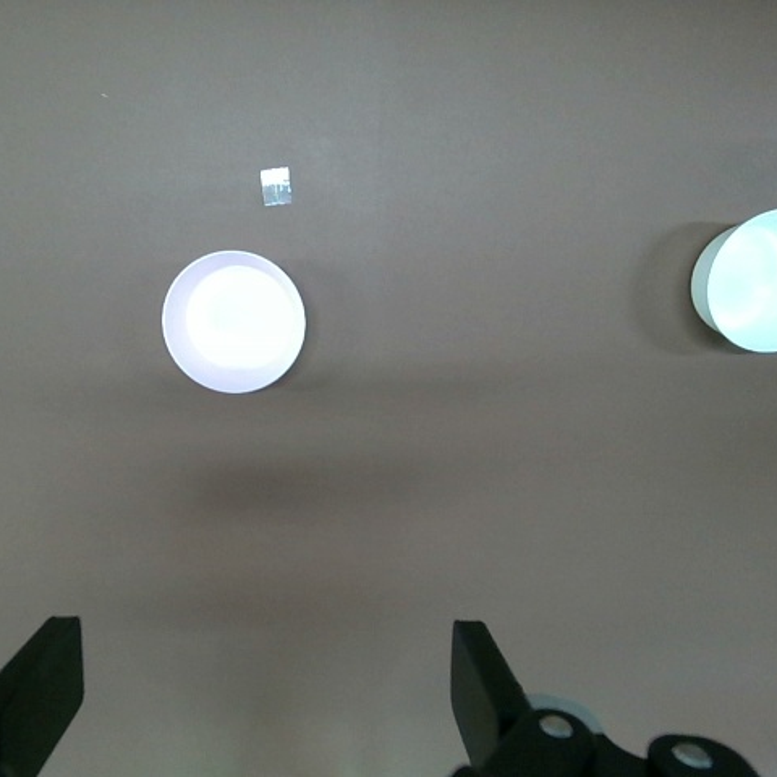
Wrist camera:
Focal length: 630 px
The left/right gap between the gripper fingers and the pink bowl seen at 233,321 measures 5.8 cm to the left.
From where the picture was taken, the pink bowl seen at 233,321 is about 56.7 cm away.
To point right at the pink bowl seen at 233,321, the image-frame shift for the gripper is up.
